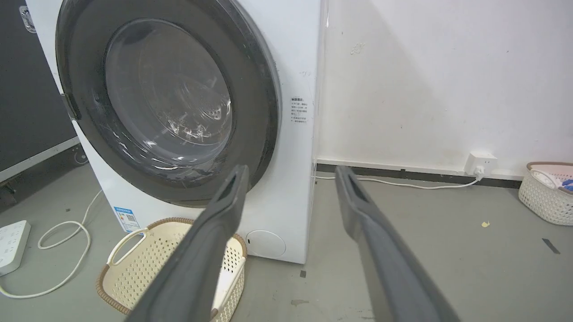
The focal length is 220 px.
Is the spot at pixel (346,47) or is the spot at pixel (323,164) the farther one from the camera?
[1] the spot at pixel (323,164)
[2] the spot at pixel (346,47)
1
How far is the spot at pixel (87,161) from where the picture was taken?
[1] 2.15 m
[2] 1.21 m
2
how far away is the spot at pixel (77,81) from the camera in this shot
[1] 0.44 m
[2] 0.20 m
1
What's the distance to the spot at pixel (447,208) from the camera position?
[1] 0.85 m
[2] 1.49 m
1
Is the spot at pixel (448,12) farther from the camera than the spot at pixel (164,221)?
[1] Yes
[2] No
1
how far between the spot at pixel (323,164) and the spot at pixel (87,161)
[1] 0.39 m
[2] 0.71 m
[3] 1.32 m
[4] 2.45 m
3
